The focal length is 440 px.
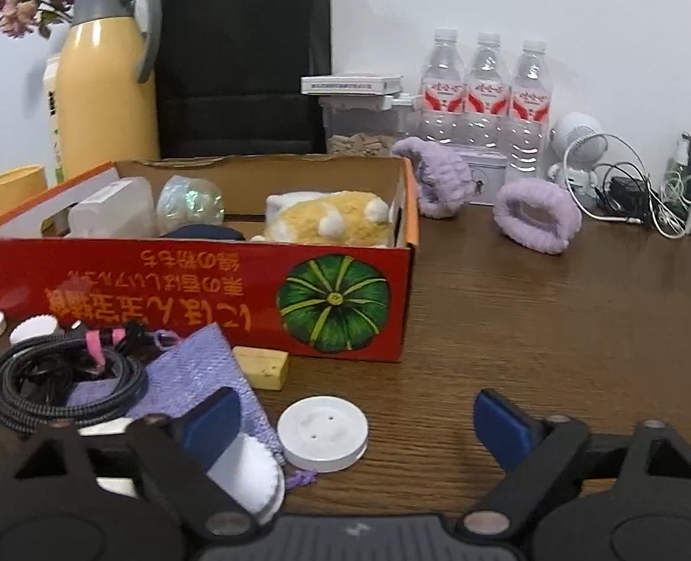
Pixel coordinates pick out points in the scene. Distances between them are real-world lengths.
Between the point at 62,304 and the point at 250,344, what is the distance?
139 mm

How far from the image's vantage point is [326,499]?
0.535 ft

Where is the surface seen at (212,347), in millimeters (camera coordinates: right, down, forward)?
(-67, 33, 211)

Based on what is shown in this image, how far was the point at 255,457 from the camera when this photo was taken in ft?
0.511

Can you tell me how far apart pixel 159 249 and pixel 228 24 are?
44.4 centimetres

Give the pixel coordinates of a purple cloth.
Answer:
(206, 379)

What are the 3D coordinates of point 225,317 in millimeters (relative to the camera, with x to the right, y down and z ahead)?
(-67, 21, 239)

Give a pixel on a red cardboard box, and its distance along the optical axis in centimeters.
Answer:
[194,296], 23.5 centimeters

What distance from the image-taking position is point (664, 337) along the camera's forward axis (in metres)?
0.262

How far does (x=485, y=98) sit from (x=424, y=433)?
1.628ft

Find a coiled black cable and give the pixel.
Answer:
(64, 379)

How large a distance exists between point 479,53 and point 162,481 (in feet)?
2.078

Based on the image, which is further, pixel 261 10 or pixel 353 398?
pixel 261 10

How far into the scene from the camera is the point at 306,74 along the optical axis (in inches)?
20.07

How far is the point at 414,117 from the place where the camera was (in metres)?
0.531

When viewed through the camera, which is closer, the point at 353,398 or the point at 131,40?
the point at 353,398

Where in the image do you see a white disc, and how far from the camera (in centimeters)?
(322, 432), 18.5 centimeters

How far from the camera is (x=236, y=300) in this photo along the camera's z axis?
9.16 inches

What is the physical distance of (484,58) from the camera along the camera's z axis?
53.9cm

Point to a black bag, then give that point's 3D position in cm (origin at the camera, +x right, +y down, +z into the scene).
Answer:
[241, 54], at (-14.1, -30.4, 52.3)

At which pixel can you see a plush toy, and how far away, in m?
[330, 219], 0.283 m

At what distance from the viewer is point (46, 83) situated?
1.663 ft

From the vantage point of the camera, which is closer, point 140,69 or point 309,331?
point 309,331
